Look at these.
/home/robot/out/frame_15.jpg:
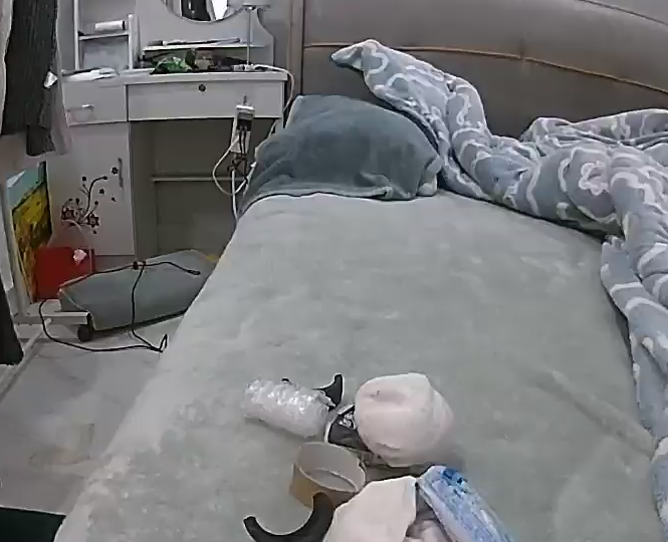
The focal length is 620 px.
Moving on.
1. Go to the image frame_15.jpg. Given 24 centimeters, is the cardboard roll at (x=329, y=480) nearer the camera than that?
No
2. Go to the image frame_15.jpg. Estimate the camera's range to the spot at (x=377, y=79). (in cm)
157 centimeters
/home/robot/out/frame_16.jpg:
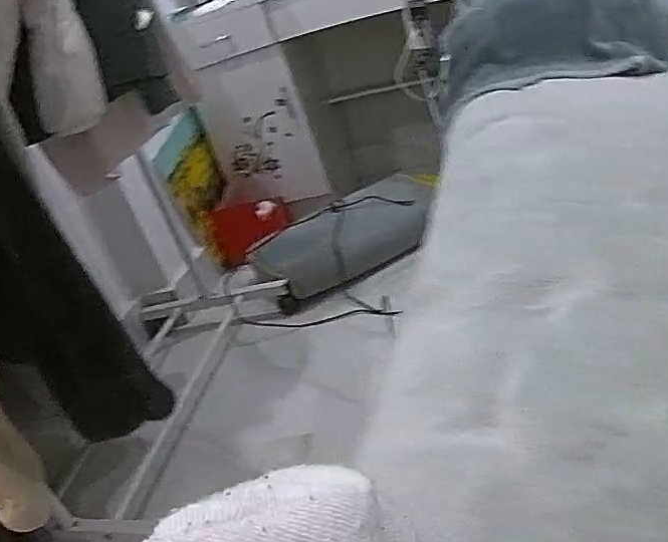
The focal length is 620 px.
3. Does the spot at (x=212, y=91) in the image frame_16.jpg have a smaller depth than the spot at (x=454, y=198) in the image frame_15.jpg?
No
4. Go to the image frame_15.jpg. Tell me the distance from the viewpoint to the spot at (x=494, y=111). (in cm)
189 centimeters
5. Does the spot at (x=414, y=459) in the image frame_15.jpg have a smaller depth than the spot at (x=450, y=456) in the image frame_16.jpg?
No
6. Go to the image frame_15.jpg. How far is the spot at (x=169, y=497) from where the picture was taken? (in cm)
36 centimeters
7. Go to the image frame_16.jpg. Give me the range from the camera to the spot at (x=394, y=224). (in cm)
141 centimeters
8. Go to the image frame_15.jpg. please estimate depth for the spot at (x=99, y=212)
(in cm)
189 centimeters
